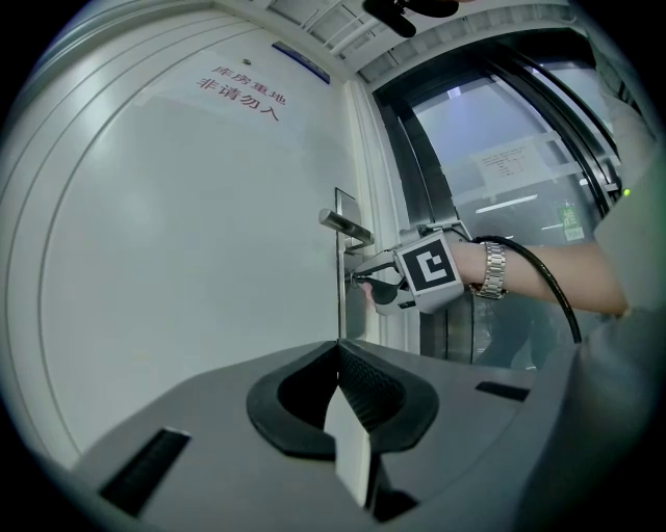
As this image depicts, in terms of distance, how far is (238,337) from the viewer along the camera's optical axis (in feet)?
0.54

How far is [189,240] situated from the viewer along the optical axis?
141mm

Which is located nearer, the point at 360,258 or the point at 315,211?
the point at 315,211

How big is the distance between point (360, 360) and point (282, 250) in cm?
18.7

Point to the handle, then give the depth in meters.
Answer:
(344, 221), 0.227 meters

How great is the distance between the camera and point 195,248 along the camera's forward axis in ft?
0.47

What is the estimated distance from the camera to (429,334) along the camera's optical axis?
1.657 ft

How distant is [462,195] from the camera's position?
53.6 centimetres

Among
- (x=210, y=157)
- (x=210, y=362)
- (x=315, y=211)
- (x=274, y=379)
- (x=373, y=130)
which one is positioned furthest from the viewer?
(x=373, y=130)

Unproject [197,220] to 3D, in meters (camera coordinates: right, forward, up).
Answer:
(-0.160, 0.148, 0.052)

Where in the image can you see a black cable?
(559, 290)

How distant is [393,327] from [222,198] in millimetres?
407

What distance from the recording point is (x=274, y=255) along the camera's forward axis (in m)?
0.22

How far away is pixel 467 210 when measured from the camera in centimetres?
52.1

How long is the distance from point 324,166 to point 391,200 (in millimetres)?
222

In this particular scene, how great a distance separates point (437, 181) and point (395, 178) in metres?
0.25

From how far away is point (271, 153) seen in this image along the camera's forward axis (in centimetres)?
23.0

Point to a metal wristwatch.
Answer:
[494,271]

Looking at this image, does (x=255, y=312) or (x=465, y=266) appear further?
(x=255, y=312)

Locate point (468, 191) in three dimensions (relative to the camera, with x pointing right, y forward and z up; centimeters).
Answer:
(58.3, 51.7, 31.7)
